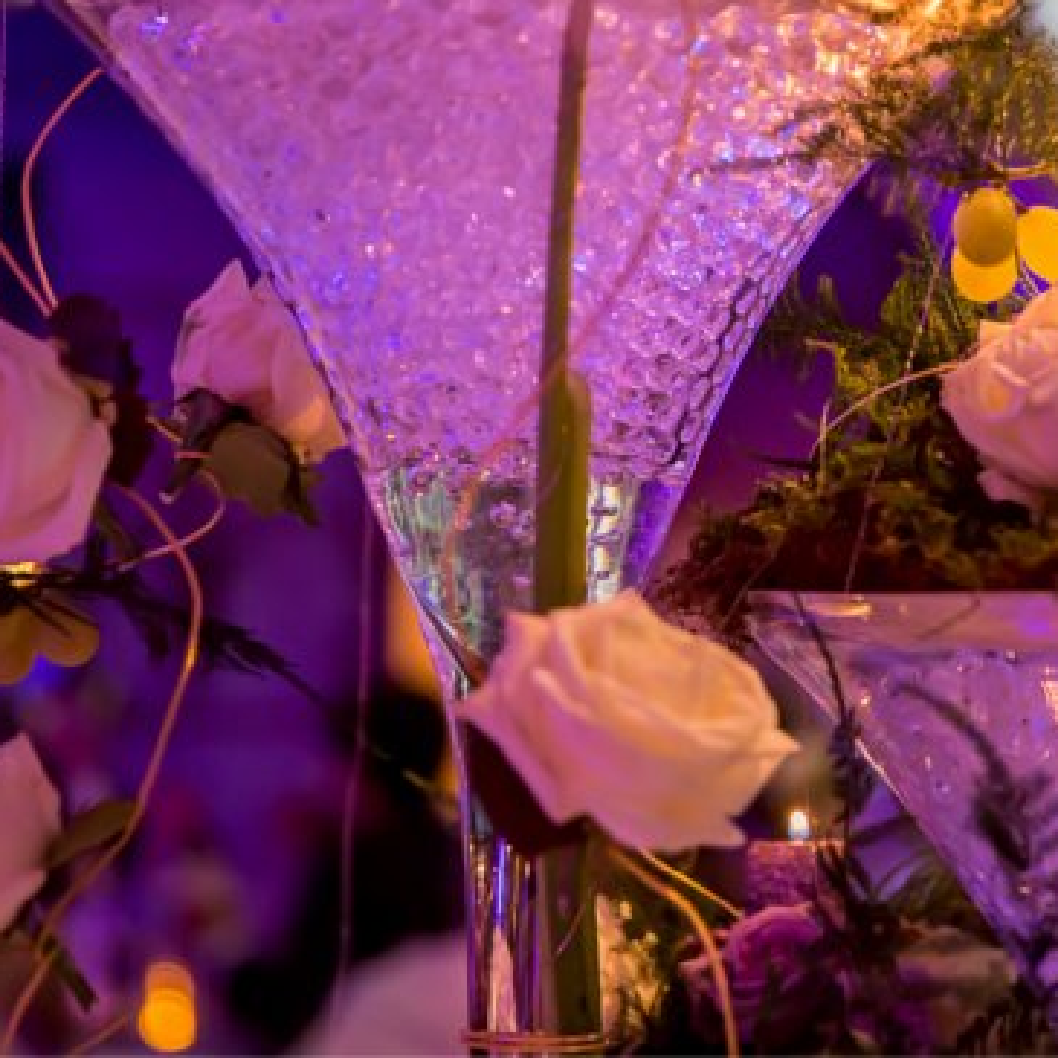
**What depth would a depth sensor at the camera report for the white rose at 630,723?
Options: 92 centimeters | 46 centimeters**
92 centimeters

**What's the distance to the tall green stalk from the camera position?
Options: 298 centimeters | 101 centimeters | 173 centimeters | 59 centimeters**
101 centimeters

